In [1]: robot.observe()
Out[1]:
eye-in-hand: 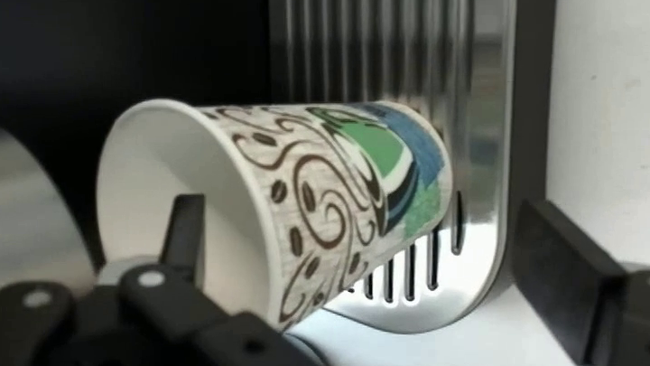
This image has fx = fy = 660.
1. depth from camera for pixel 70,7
The z-distance from the camera to pixel 70,7 is 9.0 inches.
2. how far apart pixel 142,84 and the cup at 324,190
Taking depth into account, pixel 142,84 and the cup at 324,190 are 4.1 inches apart.
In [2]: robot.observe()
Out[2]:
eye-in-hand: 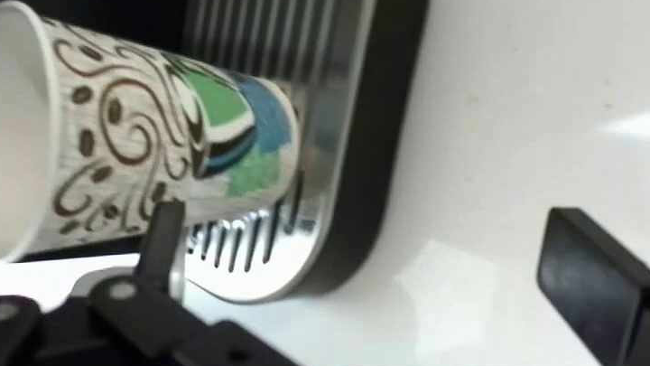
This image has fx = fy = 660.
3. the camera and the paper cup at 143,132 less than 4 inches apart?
No
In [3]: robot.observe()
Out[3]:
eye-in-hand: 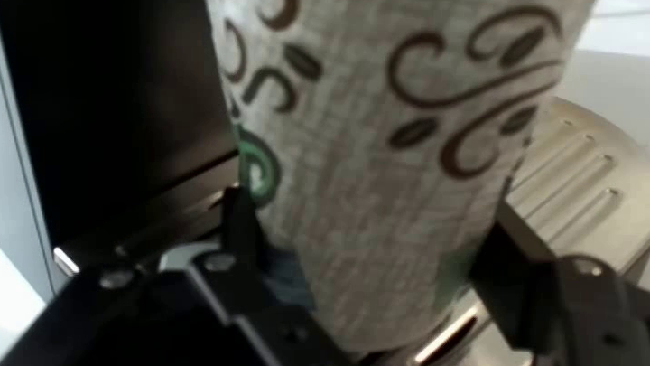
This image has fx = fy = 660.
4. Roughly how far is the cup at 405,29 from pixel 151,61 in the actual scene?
The estimated distance from pixel 151,61 to the cup at 405,29 is 4.4 inches.
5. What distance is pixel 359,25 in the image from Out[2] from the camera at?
Pixel 359,25 in the image from Out[2] lies at roughly 9.9 inches from the camera.
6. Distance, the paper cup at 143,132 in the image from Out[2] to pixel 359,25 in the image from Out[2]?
The distance separating the paper cup at 143,132 in the image from Out[2] and pixel 359,25 in the image from Out[2] is roughly 3.7 inches.
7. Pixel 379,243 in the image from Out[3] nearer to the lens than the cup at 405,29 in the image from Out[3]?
No
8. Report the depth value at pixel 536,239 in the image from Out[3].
Pixel 536,239 in the image from Out[3] sits 5.7 inches from the camera.
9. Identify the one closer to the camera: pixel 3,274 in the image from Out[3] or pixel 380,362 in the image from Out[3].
Between pixel 3,274 in the image from Out[3] and pixel 380,362 in the image from Out[3], the lens is nearest to pixel 380,362 in the image from Out[3].
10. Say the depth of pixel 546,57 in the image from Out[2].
The estimated depth of pixel 546,57 in the image from Out[2] from the camera is 9.7 inches.
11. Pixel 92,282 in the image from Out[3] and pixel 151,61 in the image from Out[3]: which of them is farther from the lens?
Of pixel 92,282 in the image from Out[3] and pixel 151,61 in the image from Out[3], the more remote from the camera is pixel 151,61 in the image from Out[3].
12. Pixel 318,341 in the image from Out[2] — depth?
The distance between the lens and pixel 318,341 in the image from Out[2] is 12.5 inches.
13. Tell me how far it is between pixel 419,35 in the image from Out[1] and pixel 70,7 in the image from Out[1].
The segment joining pixel 419,35 in the image from Out[1] and pixel 70,7 in the image from Out[1] has a length of 5.2 inches.
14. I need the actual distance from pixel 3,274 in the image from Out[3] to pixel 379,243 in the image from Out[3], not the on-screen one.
distance from pixel 3,274 in the image from Out[3] to pixel 379,243 in the image from Out[3] is roughly 6.7 inches
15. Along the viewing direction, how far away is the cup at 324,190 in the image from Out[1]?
The estimated depth of the cup at 324,190 in the image from Out[1] from the camera is 7.8 inches.
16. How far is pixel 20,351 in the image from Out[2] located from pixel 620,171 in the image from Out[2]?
The real-world distance between pixel 20,351 in the image from Out[2] and pixel 620,171 in the image from Out[2] is approximately 7.7 inches.
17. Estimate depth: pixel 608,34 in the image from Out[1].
Pixel 608,34 in the image from Out[1] lies at roughly 10.1 inches from the camera.
